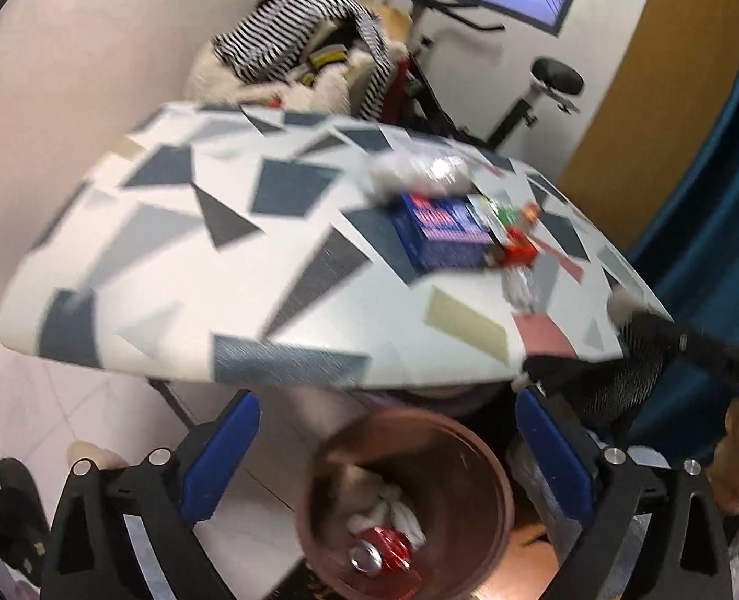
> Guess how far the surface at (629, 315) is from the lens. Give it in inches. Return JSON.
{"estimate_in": 6.1}
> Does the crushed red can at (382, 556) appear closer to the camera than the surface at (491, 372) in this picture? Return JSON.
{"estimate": false}
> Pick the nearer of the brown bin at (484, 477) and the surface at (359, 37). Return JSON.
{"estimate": "brown bin at (484, 477)"}
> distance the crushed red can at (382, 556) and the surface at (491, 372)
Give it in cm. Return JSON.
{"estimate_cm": 36.3}
